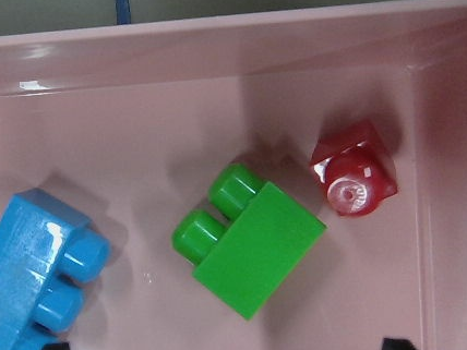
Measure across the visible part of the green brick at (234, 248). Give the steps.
True size ~ 6.2 cm
Opposite edges: (205, 284), (282, 191)
Size in pixels = sqrt((282 - 205)**2 + (284 - 191)**2) = 121 px
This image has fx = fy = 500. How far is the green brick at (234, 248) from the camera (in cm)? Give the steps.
Distance = focal length * true size / size in pixels = 500 * 6.2 / 121 = 25.6 cm
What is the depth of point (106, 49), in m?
0.199
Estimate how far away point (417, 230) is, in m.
0.281
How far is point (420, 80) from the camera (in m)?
0.272
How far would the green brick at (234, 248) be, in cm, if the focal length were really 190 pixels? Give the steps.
Distance = focal length * true size / size in pixels = 190 * 6.2 / 121 = 9.7 cm
